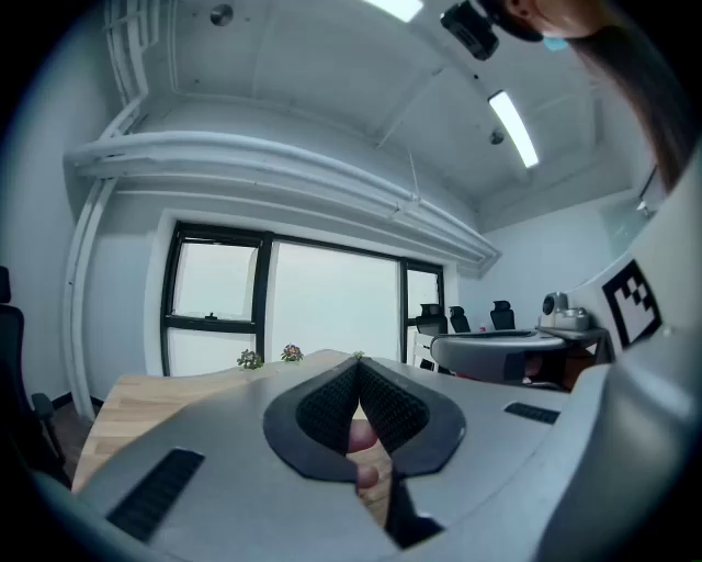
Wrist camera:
[request] From the camera's viewpoint, is pixel (505, 284) closer in than pixel (292, 282)? Yes or no?
[reply] No
[request] Need depth of pixel (462, 325) from the camera. In feet, please.
[reply] 6.7
[request] farther from camera: pixel (387, 172) or pixel (489, 292)?
[reply] pixel (489, 292)
[request] Give the depth of pixel (455, 325) relative to the camera. In feet, please.
[reply] 6.6
[request] How far away from the viewer does pixel (419, 237) sit (feet)?
[reply] 6.7
